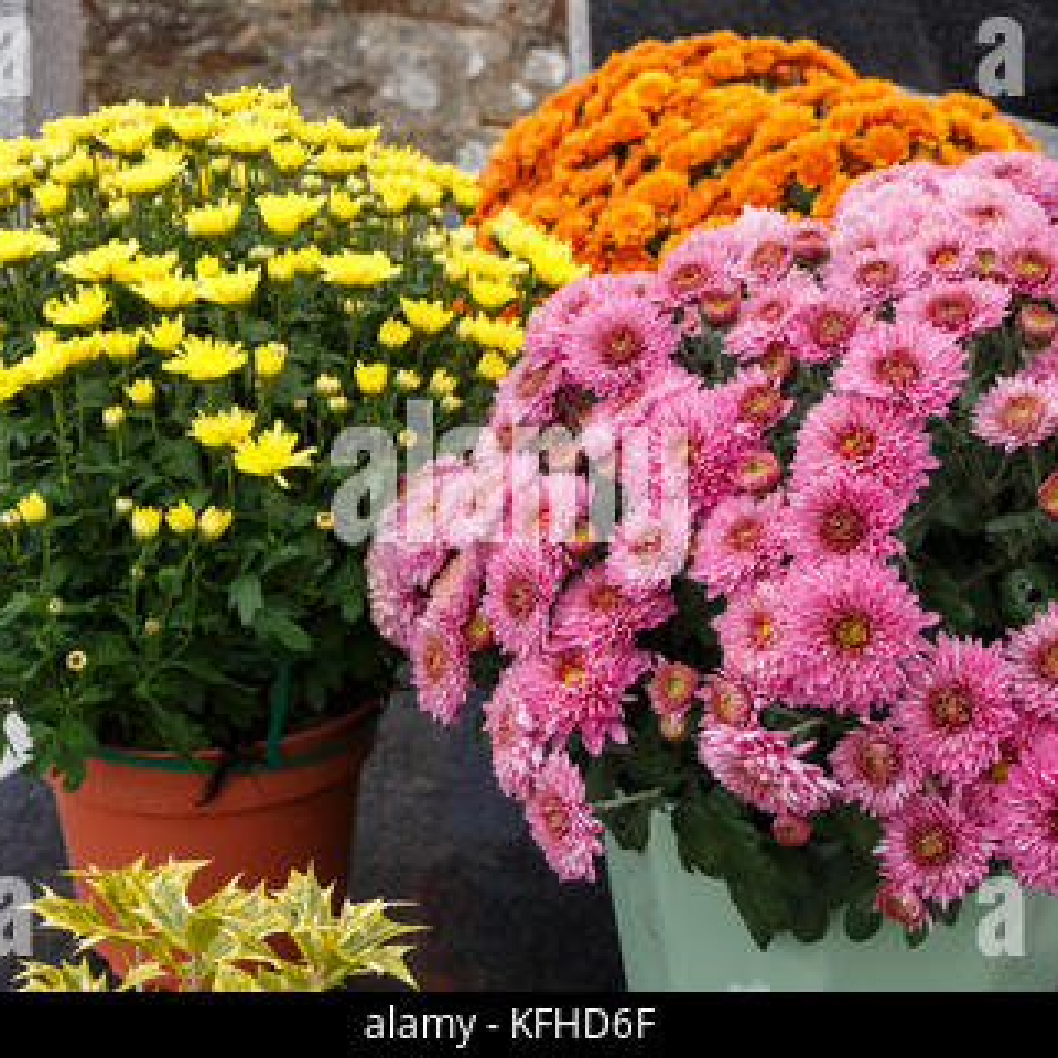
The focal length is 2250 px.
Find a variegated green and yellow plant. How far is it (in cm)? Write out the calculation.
Location: (216, 934)
Edges: (44, 924), (414, 930)
Apparent size = sqrt((414 - 44)**2 + (930 - 924)**2) = 370 px
True size ~ 15.7 cm
Depth = focal length * true size / apparent size = 2250 * 15.7 / 370 = 95.5 cm
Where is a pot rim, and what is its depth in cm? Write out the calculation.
Location: (299, 755)
Edges: (90, 755), (378, 722)
Apparent size = sqrt((378 - 90)**2 + (755 - 722)**2) = 290 px
True size ~ 16.1 cm
Depth = focal length * true size / apparent size = 2250 * 16.1 / 290 = 124.9 cm
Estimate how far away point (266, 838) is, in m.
1.262
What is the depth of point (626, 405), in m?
1.078
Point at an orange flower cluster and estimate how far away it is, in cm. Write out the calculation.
Location: (715, 140)
Edges: (484, 173), (993, 107)
Apparent size = sqrt((993 - 484)**2 + (173 - 107)**2) = 513 px
True size ~ 35.0 cm
Depth = focal length * true size / apparent size = 2250 * 35.0 / 513 = 153.5 cm
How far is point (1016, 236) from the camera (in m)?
1.073
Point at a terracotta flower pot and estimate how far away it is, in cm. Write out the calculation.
Location: (233, 818)
Edges: (61, 831), (358, 791)
Apparent size = sqrt((358 - 61)**2 + (831 - 791)**2) = 300 px
True size ~ 16.7 cm
Depth = focal length * true size / apparent size = 2250 * 16.7 / 300 = 125.2 cm
